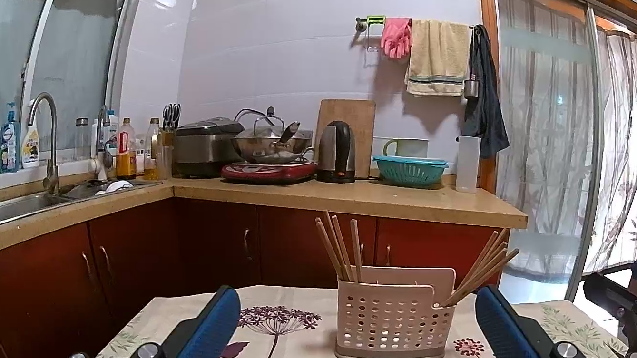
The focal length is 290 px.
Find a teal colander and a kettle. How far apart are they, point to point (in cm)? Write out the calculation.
Teal colander: pixel (400, 170), depth ~ 105.8 cm
Kettle: pixel (336, 161), depth ~ 106.5 cm
Difference in the image plane ~ 23.5 cm
Depth difference = 106.5 - 105.8 = 0.7 cm
Total distance = sqrt(difference in the image plane**2 + depth difference**2) = sqrt(23.5**2 + 0.7**2) = 23.5 cm
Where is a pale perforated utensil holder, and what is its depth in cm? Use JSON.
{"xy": [389, 320], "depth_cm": 41.3}
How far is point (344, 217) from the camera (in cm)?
80.2
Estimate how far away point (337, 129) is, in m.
1.05
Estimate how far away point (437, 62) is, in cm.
110.1
